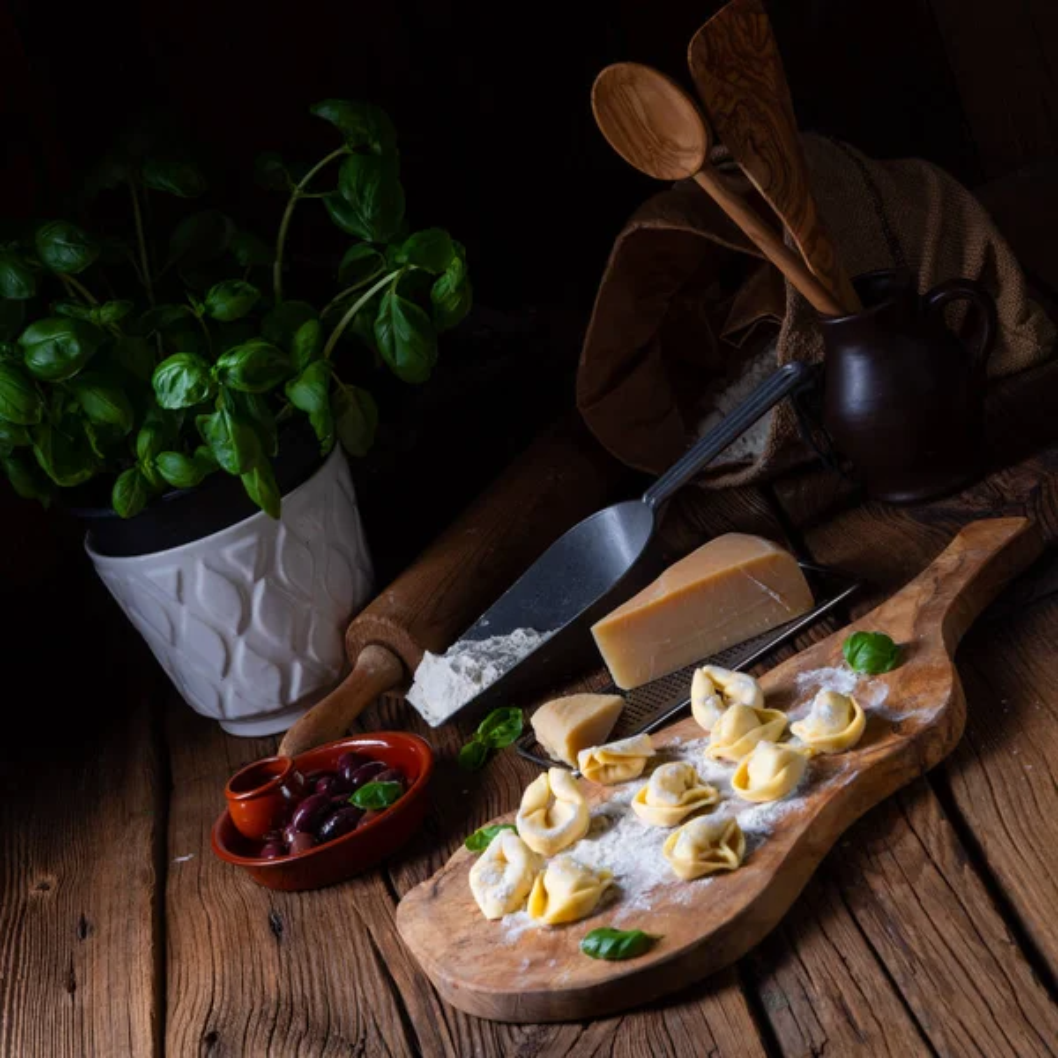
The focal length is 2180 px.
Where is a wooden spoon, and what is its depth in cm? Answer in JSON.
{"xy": [685, 156], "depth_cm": 115.7}
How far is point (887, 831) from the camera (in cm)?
106.3
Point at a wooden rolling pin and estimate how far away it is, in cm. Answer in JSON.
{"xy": [462, 572], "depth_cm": 135.9}
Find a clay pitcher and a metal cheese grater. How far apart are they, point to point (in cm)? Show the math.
Clay pitcher: at (907, 387), depth ≈ 125.7 cm
Metal cheese grater: at (678, 683), depth ≈ 121.2 cm
Offset across the image ≈ 21.5 cm
Depth offset = 125.7 − 121.2 = 4.5 cm
Straight-line distance = √(offset across the image² + depth offset²) = √(21.5² + 4.5²) = 22.0 cm
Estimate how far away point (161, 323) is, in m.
1.23
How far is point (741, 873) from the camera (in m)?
1.03
